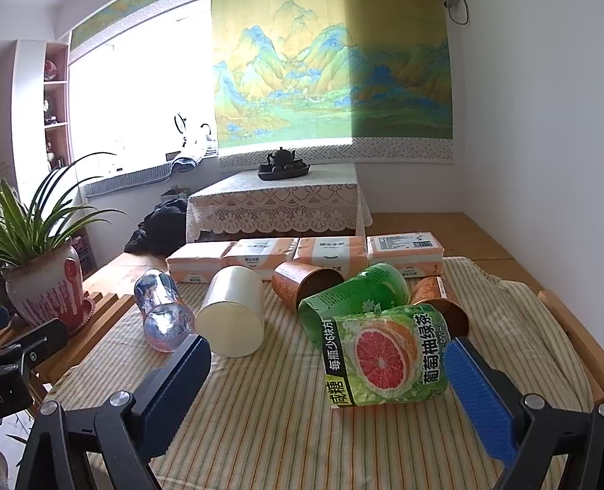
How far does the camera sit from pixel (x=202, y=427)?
0.215 meters.
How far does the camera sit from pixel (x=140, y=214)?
2.034 meters.
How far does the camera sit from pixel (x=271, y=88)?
1.594 meters.
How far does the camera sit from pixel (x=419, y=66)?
1.406 meters.
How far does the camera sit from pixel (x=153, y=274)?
0.367 meters.
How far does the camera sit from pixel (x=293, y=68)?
1.525 meters.
